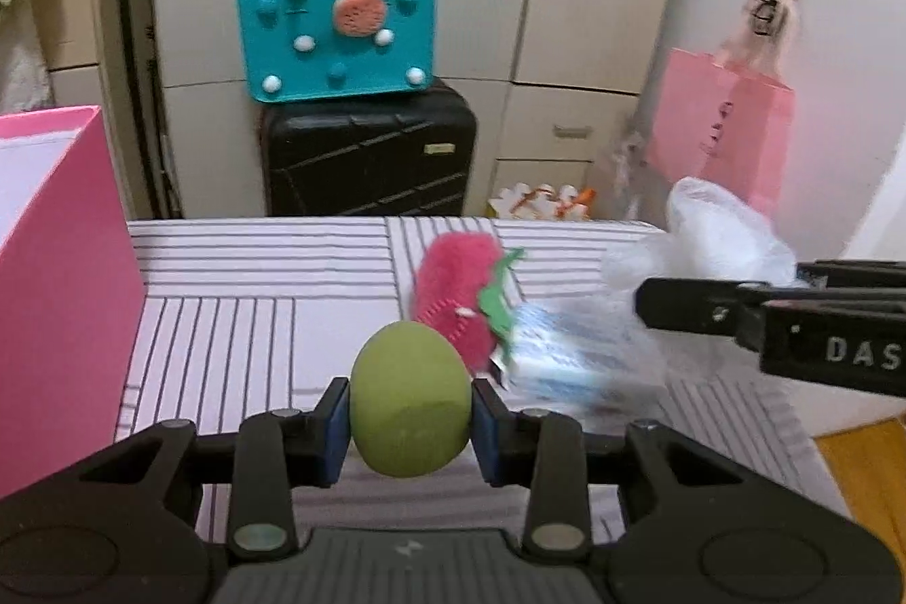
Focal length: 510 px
the green sponge vs the pink box farther: the pink box
range the green sponge near [409, 379] to the pink box near [6, 207]: 21.8 cm
width of the green sponge: 3.2 cm
